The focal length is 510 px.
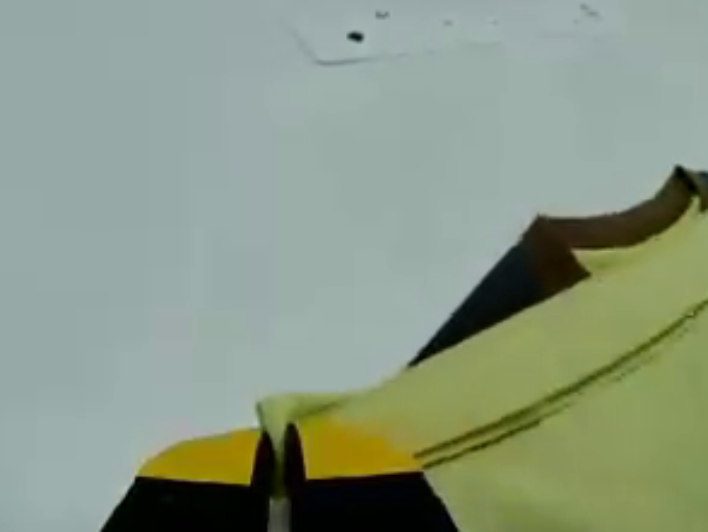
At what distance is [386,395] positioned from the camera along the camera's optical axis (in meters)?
0.141

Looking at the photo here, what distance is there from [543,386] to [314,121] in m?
0.153

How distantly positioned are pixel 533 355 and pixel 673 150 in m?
0.193

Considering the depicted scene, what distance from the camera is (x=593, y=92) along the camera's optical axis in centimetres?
27.8

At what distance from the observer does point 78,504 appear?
12.4 centimetres

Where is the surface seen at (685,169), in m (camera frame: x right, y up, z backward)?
(0.187, 0.046, -0.238)

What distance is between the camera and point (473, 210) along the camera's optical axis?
8.24 inches

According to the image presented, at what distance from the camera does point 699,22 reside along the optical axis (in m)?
0.408

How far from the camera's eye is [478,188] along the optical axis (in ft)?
0.713

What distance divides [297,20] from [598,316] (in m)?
0.237

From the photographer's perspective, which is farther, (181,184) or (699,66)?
(699,66)

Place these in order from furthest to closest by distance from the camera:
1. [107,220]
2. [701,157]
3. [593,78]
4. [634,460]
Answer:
[593,78], [701,157], [107,220], [634,460]

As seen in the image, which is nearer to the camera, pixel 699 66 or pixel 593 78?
pixel 593 78

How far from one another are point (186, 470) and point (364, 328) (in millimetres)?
92

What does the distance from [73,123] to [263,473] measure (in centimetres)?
19.6

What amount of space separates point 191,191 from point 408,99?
0.391ft

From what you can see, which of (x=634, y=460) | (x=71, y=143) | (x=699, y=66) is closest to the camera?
(x=634, y=460)

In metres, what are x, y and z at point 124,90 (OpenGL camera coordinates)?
(-0.115, 0.088, -0.228)

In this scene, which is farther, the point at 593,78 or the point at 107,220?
the point at 593,78

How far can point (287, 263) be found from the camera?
183 mm

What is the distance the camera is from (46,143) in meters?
0.202

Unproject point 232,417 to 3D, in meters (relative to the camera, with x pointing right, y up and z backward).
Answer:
(-0.036, -0.047, -0.149)

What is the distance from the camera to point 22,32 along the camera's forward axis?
0.255m
